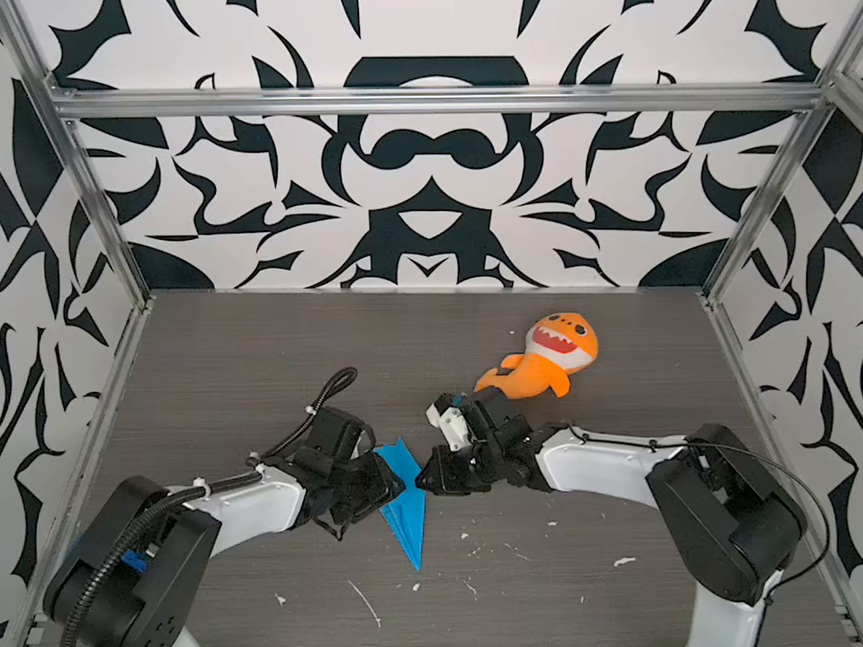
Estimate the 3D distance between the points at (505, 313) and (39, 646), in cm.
97.5
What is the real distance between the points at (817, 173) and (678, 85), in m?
0.301
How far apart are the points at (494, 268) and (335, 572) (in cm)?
68.5
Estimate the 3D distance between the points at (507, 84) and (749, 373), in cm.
72.4
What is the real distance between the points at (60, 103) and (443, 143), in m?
0.612
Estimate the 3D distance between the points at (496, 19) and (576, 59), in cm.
14.2
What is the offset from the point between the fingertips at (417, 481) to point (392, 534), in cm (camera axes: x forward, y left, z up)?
-2.6, 3.9, -7.4
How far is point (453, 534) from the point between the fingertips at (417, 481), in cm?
9.5
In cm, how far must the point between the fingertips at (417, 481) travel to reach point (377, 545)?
11.3
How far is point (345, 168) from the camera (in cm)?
107.1
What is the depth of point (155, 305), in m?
1.243
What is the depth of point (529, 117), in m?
1.008
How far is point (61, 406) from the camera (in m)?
1.020
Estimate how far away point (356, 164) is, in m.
1.071
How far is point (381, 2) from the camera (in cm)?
86.9
